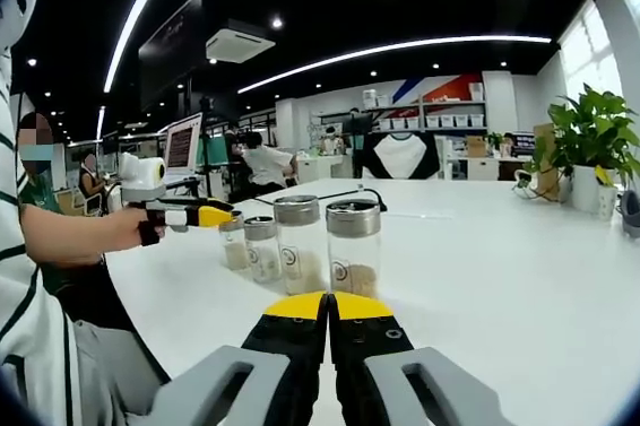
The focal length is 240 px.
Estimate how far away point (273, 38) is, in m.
2.90
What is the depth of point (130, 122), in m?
4.26
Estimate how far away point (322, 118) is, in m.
5.32
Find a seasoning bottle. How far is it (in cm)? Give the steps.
Pixel: (354, 219)
Opposite edges: (328, 248), (379, 248)
Size in pixels = 379 - 328 = 51 px
True size ~ 5.0 cm
Distance from the camera = focal length * true size / size in pixels = 240 * 5.0 / 51 = 23.5 cm
